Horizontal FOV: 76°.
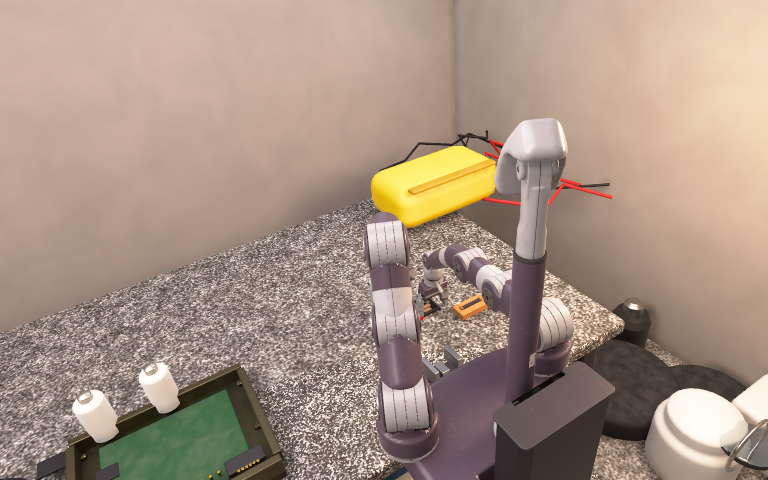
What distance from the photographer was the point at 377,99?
3185 millimetres

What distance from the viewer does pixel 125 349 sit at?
193.6 cm

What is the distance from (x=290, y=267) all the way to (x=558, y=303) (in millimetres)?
1440

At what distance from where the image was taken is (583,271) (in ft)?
9.796

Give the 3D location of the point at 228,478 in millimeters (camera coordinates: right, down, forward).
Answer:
(-438, 671, 1385)

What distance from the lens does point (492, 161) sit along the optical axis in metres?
2.454

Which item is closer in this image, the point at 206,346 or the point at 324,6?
the point at 206,346

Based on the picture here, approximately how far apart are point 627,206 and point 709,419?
41.99 inches

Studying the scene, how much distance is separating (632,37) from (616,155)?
563 millimetres

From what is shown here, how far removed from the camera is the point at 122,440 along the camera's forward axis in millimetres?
1525

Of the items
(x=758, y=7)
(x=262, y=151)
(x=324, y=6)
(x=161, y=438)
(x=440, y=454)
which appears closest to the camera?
(x=440, y=454)

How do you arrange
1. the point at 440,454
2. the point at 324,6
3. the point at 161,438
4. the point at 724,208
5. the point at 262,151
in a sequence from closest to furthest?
the point at 440,454, the point at 161,438, the point at 724,208, the point at 324,6, the point at 262,151

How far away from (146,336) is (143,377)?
50.5 centimetres

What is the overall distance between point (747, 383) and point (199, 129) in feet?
9.943

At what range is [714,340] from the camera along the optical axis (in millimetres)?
2372

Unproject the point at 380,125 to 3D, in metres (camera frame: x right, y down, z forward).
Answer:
(-0.023, -0.764, 3.283)

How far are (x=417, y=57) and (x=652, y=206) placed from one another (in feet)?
5.556

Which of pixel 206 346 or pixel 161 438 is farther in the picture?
pixel 206 346

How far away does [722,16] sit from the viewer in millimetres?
1855

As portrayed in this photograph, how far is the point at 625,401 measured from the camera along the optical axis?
226.4 cm

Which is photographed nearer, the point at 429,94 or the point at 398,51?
the point at 398,51

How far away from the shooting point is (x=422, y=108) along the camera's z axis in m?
3.392

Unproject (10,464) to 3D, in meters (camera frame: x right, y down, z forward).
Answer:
(-1.177, 0.707, 1.550)
